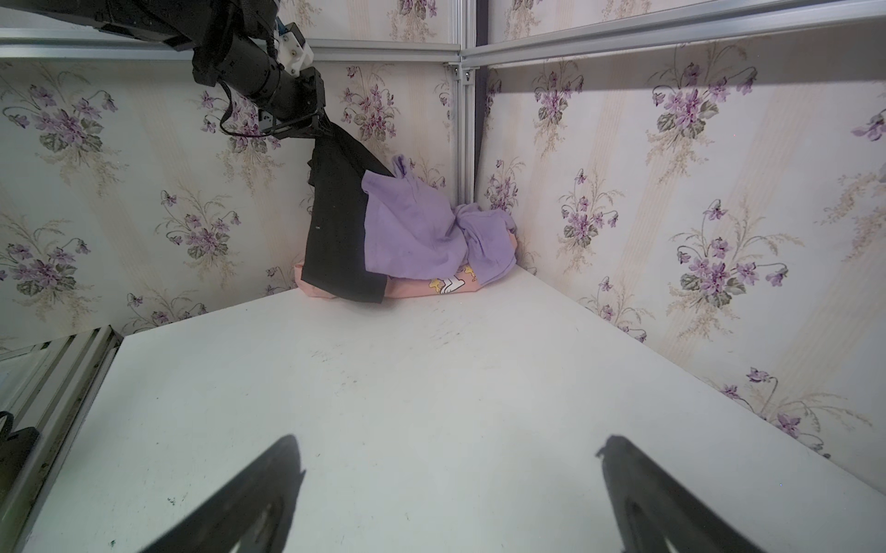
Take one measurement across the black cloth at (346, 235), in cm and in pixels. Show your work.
Physical span ≈ 25.6 cm
Edges: (343, 297), (353, 138)
Apparent span = √((353 - 343)² + (297 - 138)²) = 159 px
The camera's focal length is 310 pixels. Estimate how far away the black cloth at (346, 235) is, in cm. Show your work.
Depth = focal length · physical span / apparent span = 310 · 25.6 / 159 = 49.9 cm
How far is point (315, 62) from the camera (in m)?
0.56
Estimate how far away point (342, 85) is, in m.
0.60
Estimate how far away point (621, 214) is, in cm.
51.0
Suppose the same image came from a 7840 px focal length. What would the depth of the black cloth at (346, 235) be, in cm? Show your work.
Depth = focal length · physical span / apparent span = 7840 · 25.6 / 159 = 1262.3 cm
